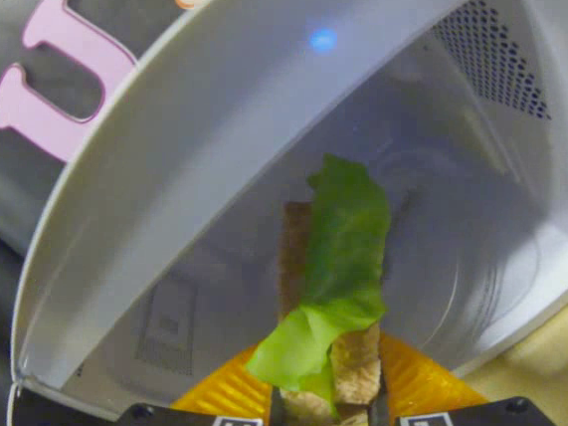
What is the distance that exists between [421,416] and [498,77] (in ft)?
0.467

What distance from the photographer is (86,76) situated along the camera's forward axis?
36.4cm

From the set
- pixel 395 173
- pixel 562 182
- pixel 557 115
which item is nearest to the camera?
pixel 557 115

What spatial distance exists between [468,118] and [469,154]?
0.195 ft

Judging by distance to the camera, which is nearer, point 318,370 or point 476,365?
point 318,370

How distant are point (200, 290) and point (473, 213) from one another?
0.256 metres

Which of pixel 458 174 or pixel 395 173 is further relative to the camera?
pixel 395 173

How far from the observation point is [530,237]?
167 mm

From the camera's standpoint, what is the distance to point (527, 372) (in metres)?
0.141

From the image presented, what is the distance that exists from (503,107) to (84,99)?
19.42 inches

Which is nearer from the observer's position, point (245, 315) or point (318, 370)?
point (318, 370)

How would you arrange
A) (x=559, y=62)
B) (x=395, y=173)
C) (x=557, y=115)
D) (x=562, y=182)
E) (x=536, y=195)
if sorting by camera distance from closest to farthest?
1. (x=559, y=62)
2. (x=557, y=115)
3. (x=562, y=182)
4. (x=536, y=195)
5. (x=395, y=173)

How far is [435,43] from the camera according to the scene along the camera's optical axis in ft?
0.400

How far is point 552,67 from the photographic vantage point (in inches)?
2.53

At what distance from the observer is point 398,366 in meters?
0.096

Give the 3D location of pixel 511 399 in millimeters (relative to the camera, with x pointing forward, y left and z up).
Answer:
(57, -60, -61)

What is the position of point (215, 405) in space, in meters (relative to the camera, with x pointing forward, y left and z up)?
(0.079, 0.023, -0.066)

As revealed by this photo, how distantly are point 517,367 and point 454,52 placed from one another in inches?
8.87

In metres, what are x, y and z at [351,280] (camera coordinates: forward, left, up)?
(0.101, -0.022, -0.025)

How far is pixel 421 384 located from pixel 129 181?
10.5cm

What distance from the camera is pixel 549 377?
126 mm

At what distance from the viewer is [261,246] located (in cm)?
34.8

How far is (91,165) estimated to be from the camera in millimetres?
52
